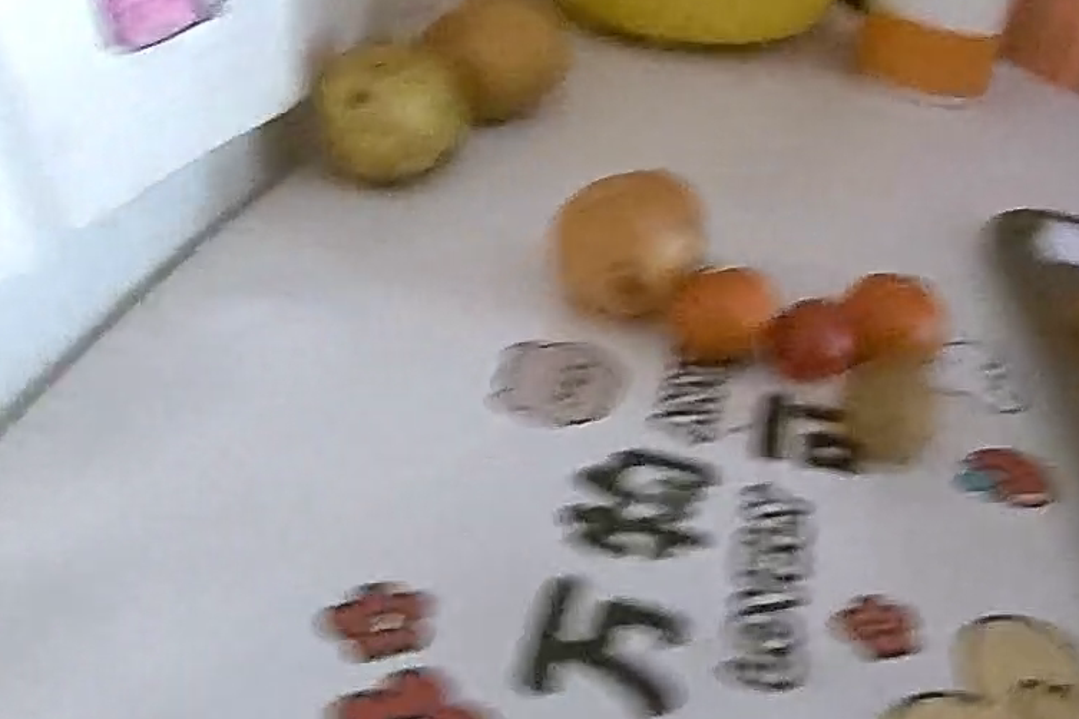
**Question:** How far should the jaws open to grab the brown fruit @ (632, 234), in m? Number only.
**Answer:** 0.043

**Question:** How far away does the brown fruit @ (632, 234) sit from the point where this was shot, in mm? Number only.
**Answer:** 295

